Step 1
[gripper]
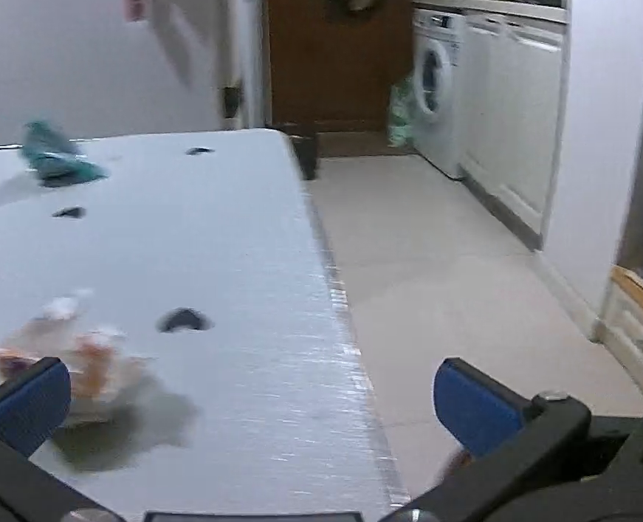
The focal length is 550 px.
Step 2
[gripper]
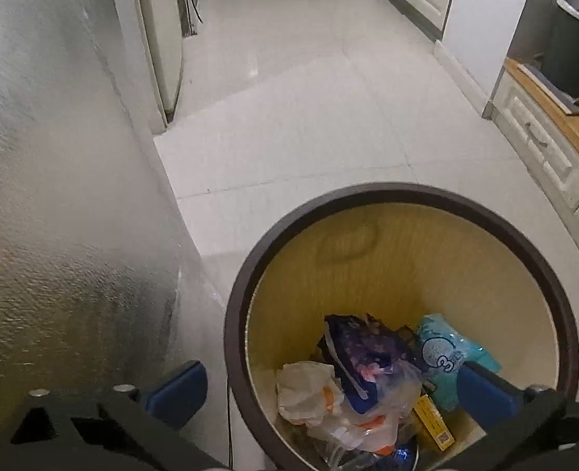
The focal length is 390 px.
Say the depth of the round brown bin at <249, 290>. 26 centimeters
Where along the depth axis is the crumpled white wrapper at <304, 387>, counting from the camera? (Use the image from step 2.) 34 centimeters
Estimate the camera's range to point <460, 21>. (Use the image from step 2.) 124 centimeters
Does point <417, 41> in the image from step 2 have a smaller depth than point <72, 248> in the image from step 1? no
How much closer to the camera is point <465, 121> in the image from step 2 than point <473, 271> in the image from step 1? 74 centimeters
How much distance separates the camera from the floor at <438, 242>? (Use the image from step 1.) 215 centimeters
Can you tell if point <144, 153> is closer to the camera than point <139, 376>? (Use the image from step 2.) no
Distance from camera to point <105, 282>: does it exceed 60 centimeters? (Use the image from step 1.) no
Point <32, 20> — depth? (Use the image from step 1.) 101 centimeters
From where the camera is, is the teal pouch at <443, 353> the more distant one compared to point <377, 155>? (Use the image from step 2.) no
